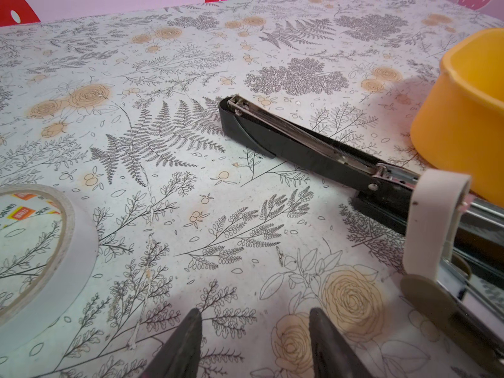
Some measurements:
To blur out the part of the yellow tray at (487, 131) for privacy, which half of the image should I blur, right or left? right
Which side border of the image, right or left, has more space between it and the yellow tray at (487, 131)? left
